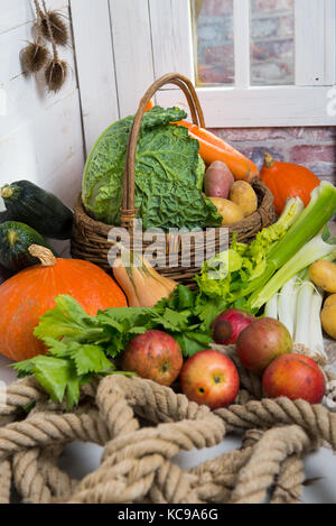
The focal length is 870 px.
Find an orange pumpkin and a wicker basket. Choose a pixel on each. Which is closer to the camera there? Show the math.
Orange pumpkin: pixel (287, 181), depth ≈ 157.7 cm
Wicker basket: pixel (99, 232), depth ≈ 131.2 cm
Comparison: 131.2 < 157.7
Closer to the camera: wicker basket
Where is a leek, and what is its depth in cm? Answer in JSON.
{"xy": [304, 314], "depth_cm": 126.7}
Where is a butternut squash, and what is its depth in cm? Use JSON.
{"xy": [140, 280], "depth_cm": 127.1}
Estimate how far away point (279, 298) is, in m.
1.31
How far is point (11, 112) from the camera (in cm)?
135.2
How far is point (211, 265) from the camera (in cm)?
127.1
